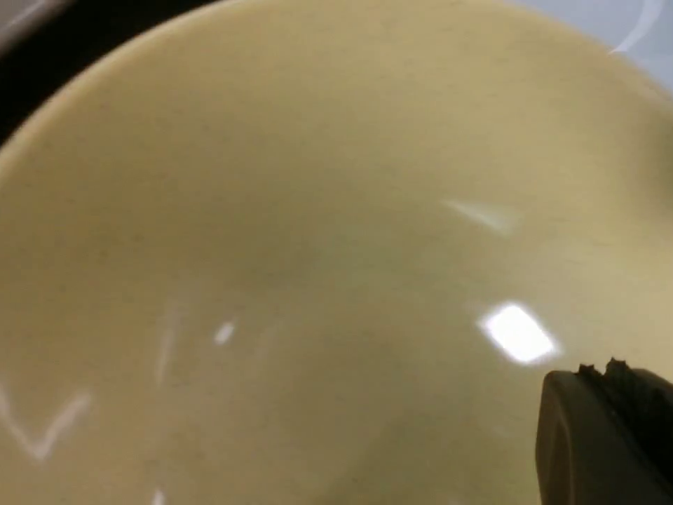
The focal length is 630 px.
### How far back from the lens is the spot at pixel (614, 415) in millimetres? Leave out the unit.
97

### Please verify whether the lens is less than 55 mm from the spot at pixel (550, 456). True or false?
False.

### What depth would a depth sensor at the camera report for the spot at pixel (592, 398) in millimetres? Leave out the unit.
102

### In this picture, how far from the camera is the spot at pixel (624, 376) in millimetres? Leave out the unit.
109

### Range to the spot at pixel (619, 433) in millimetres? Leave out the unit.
92

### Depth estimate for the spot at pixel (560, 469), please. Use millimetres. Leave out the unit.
107

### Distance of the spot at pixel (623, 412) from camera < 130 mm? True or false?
True.

